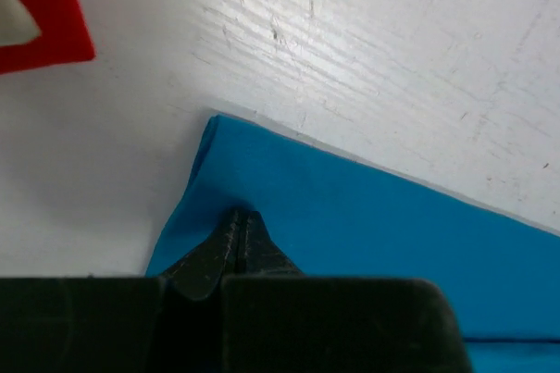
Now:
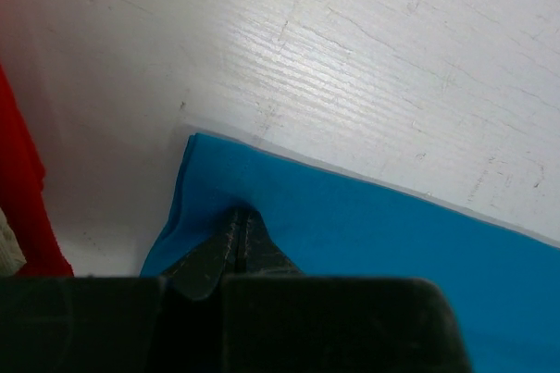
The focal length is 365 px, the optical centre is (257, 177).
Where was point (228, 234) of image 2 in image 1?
on the gripper
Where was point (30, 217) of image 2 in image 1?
moved
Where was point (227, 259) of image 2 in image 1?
on the gripper
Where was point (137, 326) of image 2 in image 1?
on the gripper
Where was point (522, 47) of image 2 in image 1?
out of view
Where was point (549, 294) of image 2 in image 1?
out of view
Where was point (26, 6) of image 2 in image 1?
out of view
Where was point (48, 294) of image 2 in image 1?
on the gripper
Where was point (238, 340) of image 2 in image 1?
on the gripper
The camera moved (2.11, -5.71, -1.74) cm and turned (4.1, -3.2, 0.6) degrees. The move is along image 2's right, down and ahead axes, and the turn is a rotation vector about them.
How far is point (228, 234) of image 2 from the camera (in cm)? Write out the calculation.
Match in image 1: it moves with the camera, so can't triangulate
Depth ≈ 11.3 cm
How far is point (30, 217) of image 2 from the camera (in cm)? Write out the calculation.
Match in image 1: it moved, so can't triangulate
Depth ≈ 9.7 cm
